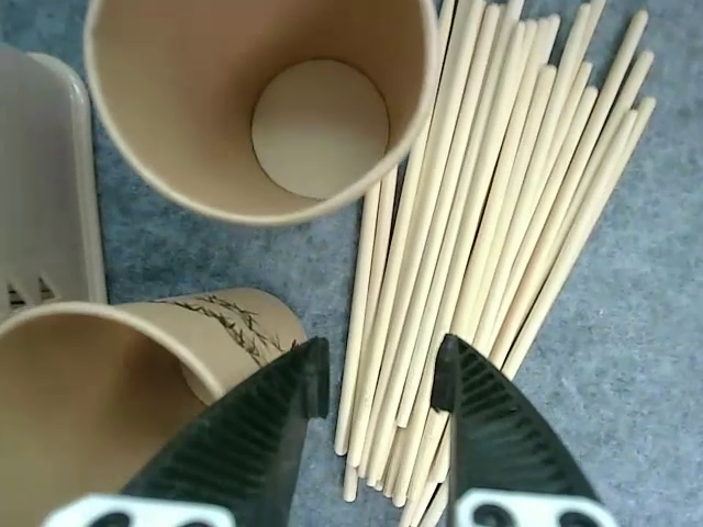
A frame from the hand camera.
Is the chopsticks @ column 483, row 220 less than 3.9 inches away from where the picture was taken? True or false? false
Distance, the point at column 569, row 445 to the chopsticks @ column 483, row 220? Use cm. 10 centimetres
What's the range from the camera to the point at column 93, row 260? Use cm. 19 centimetres
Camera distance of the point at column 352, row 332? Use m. 0.19 metres
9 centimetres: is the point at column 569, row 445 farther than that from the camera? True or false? true
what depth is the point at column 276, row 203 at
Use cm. 13 centimetres
